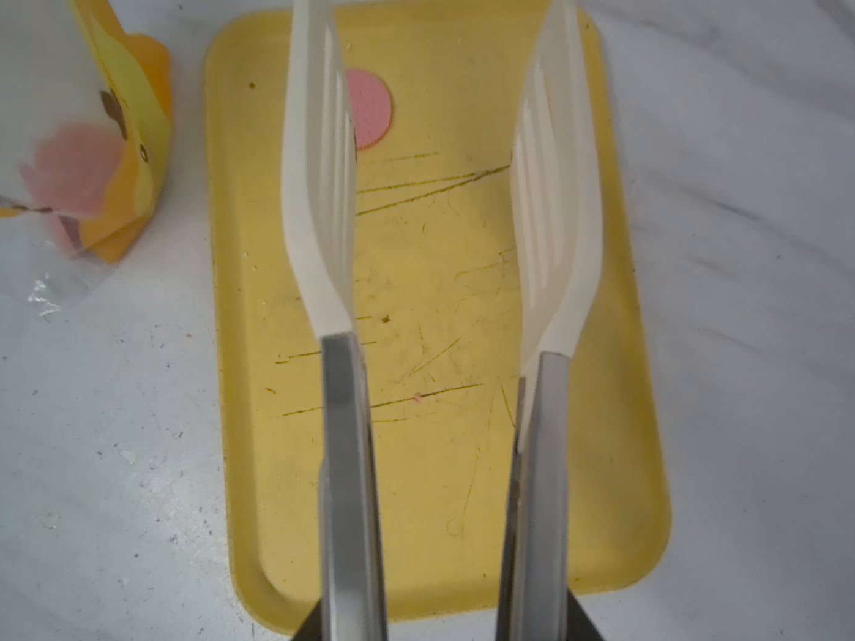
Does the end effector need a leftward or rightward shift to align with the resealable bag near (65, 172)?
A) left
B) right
A) left
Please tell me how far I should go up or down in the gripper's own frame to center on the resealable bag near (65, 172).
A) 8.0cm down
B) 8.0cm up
B) 8.0cm up
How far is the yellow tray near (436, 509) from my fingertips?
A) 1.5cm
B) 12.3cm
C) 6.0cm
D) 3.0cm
B) 12.3cm
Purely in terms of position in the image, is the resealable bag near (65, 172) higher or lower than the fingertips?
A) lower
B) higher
B) higher
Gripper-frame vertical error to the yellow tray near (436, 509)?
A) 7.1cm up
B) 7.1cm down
B) 7.1cm down
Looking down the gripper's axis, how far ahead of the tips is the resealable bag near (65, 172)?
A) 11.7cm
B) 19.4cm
A) 11.7cm
